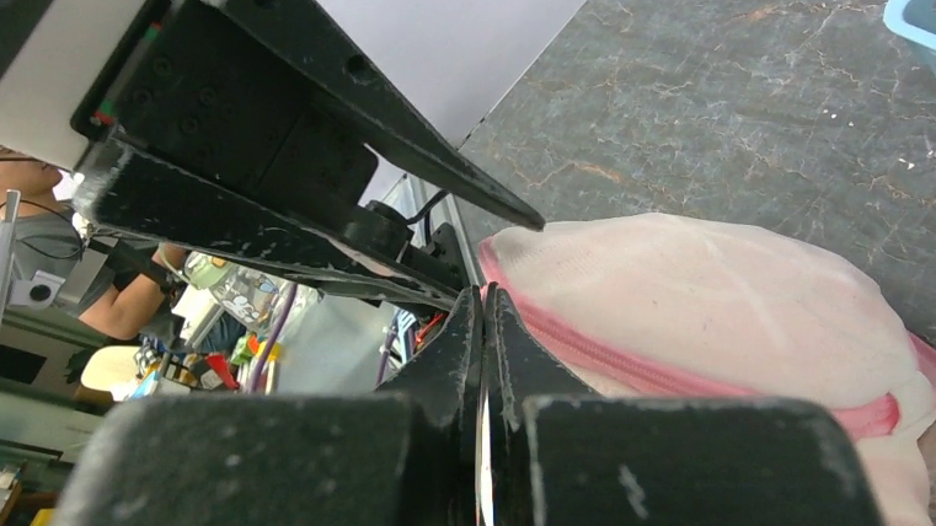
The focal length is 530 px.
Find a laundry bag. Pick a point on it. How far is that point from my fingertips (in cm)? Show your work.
Where the fingertips would meet: at (486, 299), depth ≈ 15.0 cm
Laundry bag: at (680, 307), depth ≈ 16.9 cm
Ahead = object depth − fingertip depth = 16.9 − 15.0 = 1.9 cm
Right of the fingertips ≈ 6.2 cm
Down from the fingertips ≈ 0.5 cm
Distance = √(ahead² + right² + down²) = √(1.9² + 6.2² + 0.5²) = 6.5 cm
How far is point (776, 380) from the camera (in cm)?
17.4
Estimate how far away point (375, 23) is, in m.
0.69
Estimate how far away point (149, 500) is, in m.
0.03
